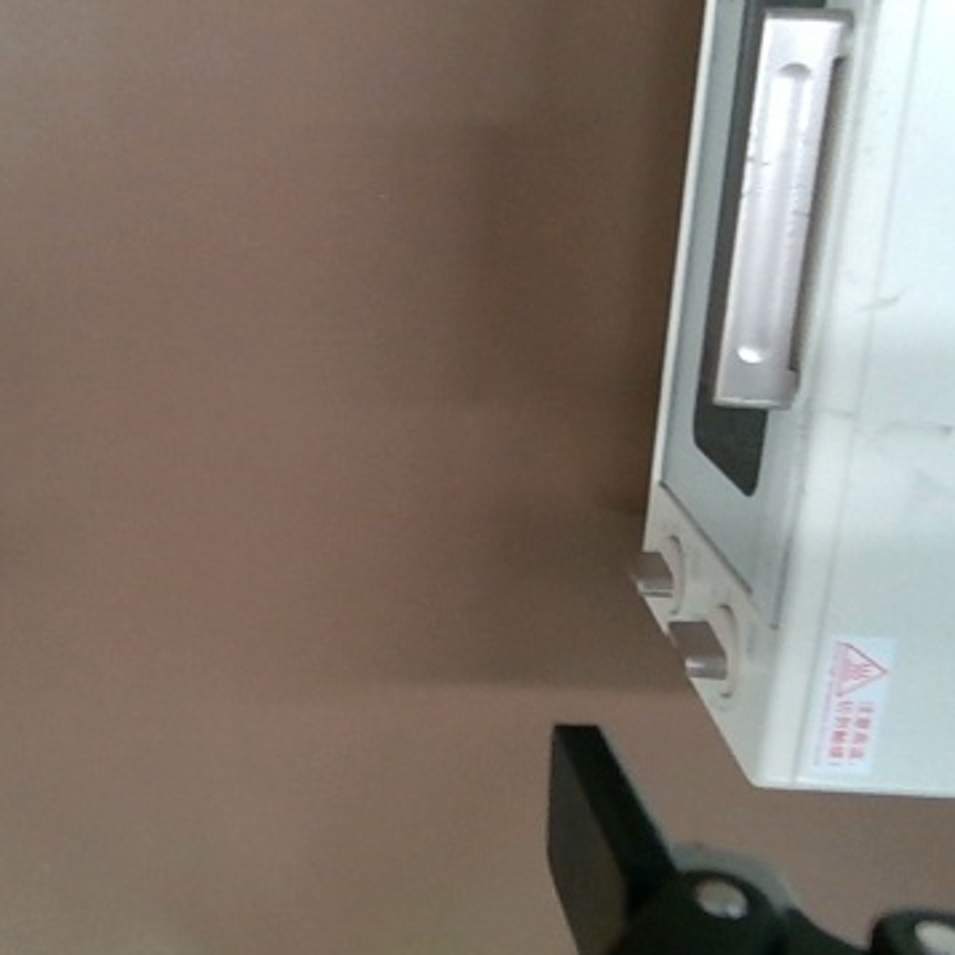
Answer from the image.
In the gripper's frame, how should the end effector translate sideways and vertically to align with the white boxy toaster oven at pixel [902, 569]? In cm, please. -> Right 20.5 cm and down 4.0 cm.
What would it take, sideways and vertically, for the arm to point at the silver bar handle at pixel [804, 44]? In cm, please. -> Right 16.0 cm and up 13.6 cm.
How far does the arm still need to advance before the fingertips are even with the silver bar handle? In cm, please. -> About 19.3 cm.
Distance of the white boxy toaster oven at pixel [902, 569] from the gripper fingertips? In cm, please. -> About 28.5 cm.
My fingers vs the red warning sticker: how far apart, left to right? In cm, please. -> Right 19.6 cm.
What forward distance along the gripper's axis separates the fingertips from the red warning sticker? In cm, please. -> About 19.8 cm.
